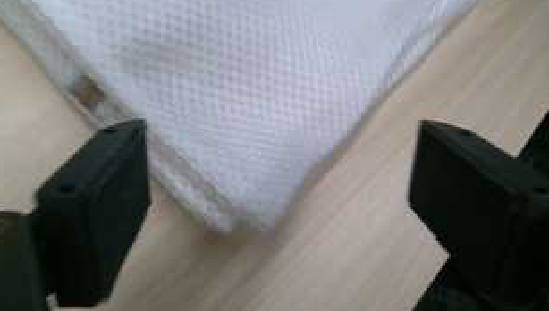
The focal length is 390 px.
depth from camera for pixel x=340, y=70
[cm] 18.6 centimeters
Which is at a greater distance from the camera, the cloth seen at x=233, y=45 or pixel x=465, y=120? pixel x=465, y=120
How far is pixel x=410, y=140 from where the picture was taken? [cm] 19.2 centimeters
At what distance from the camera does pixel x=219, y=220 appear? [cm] 15.4 centimeters
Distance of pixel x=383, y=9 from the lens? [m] 0.205 meters
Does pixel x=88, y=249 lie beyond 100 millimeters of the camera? no
